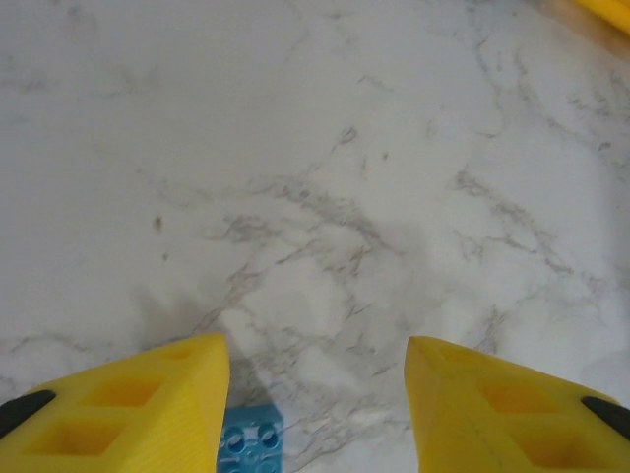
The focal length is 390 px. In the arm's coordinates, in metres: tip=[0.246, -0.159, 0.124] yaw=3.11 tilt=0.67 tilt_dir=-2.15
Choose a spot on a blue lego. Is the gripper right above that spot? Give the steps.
Blue lego: at (250, 448)
Going straight down, the gripper lands at: (235, 299)
Offset right in the image ≈ 0.004 m
Offset up in the image ≈ -0.068 m
Image right, in the arm's axes = (cos(yaw), sin(yaw)) = (cos(3.11), sin(3.11)) = (-1.000, 0.032)
Image up, in the arm's axes = (-sin(yaw), cos(yaw)) = (-0.032, -1.000)
Move = offset right · image right + offset up · image up = 0.004 · (-1.000, 0.032) + (-0.068) · (-0.032, -1.000) = (-0.002, 0.068) m
Goal = tip + move = (0.246, -0.159) + (-0.002, 0.068) = (0.244, -0.091) m
Length of the move = √((-0.002)² + 0.068²) = 0.068 m
Lined up (within 0.02 m)? 0.068 ≥ 0.02, so no
